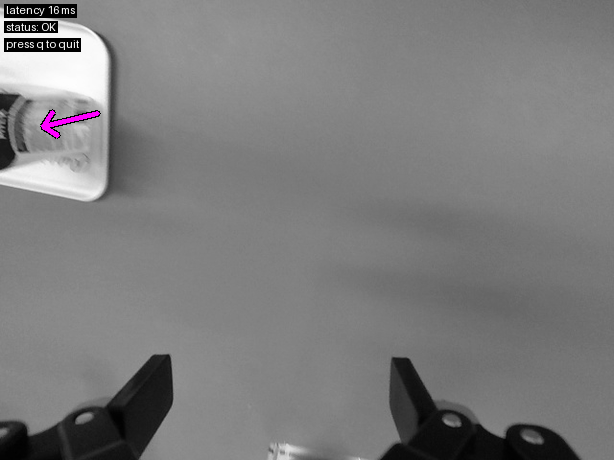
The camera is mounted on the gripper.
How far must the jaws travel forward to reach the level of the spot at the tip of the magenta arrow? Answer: Roughly 0.274 meters.
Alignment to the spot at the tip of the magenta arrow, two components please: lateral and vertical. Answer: Left: 0.288 meters, then up: 0.149 meters.
